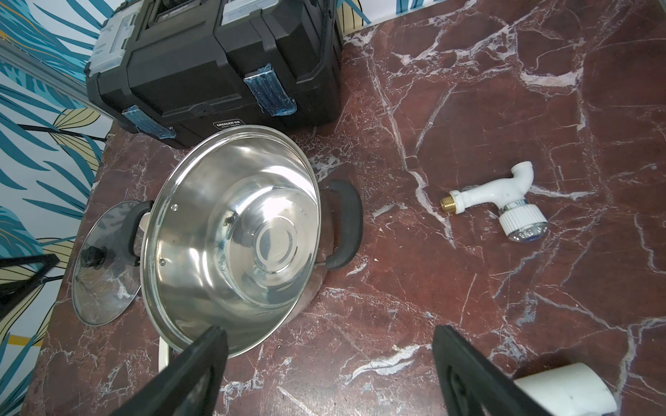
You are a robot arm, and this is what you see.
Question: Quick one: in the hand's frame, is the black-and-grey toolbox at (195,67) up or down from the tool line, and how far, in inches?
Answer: The gripper's vertical error to the black-and-grey toolbox at (195,67), expressed in its own frame, is 4.0 in up.

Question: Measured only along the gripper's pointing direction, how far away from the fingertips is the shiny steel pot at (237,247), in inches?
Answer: Close to 10.6 in.

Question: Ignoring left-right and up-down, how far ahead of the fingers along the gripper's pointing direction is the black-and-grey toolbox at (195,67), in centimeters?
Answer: Approx. 28.7 cm.

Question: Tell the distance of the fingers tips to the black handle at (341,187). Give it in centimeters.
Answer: About 15.6 cm from the black handle at (341,187).

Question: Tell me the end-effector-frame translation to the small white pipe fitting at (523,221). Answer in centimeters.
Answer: Shift 20.7 cm right, 3.8 cm down and 15.3 cm forward.

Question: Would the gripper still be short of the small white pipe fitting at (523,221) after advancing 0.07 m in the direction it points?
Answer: yep

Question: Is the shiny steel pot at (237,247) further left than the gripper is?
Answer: yep

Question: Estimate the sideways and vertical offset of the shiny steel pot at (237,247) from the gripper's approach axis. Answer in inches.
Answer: To center the shiny steel pot at (237,247) on the tool axis, the gripper moves 6.3 in left and 6.2 in down.

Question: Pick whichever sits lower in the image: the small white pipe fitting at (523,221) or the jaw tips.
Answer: In the image, the jaw tips appear lower than the small white pipe fitting at (523,221).

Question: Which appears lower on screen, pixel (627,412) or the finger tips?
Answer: In the photo, pixel (627,412) appears lower than the finger tips.

